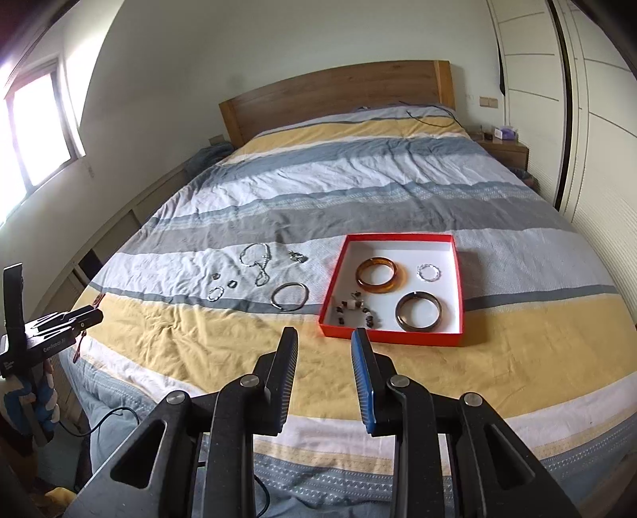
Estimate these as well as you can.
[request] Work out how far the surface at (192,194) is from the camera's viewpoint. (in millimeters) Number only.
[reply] 1149
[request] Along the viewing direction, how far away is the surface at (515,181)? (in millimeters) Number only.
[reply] 581
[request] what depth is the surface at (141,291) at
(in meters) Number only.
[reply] 0.558
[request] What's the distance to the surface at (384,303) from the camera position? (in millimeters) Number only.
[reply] 383
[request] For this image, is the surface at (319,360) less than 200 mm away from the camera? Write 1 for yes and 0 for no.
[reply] 0
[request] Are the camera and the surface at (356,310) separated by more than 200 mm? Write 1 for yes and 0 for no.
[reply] 1
